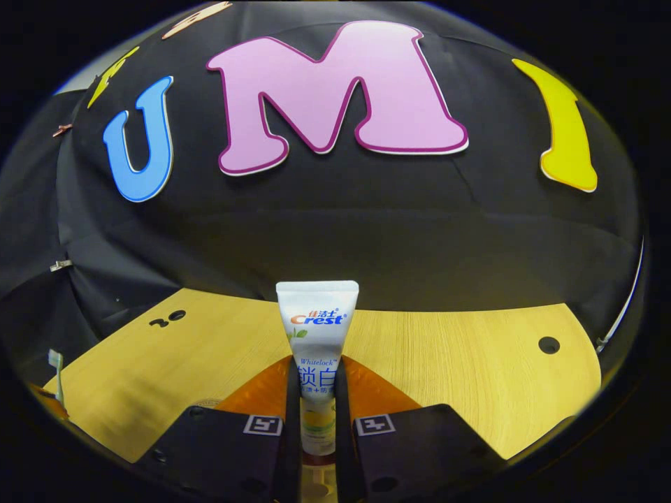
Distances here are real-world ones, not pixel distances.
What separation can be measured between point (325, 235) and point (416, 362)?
0.885 feet

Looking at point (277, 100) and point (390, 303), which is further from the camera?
point (390, 303)

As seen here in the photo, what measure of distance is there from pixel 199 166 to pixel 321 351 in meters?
0.37

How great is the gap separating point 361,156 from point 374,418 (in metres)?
0.30

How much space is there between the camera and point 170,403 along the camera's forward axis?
201 millimetres

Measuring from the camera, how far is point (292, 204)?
32.8cm

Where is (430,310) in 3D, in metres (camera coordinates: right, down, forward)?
(0.190, 0.130, 0.404)

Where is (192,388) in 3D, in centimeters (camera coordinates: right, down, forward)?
(-22.9, 25.7, 24.7)

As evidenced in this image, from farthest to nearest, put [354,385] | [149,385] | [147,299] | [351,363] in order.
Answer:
[147,299] → [149,385] → [351,363] → [354,385]

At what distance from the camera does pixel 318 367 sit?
113 mm

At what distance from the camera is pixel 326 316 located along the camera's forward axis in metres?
0.11

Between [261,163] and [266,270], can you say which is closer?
[261,163]

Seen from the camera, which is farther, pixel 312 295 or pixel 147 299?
pixel 147 299

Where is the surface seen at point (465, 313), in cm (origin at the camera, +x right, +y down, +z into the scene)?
(26.4, 13.6, 38.0)

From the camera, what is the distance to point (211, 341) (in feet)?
1.23

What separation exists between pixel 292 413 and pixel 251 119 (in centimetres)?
36.0

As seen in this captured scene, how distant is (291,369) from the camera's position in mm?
114

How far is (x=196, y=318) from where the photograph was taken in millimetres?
462

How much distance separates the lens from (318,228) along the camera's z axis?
1.135ft

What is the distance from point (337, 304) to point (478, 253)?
0.30 m

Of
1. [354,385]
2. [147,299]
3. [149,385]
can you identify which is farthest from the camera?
[147,299]

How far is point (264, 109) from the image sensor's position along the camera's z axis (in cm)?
24.3

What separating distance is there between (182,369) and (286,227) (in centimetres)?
35.9
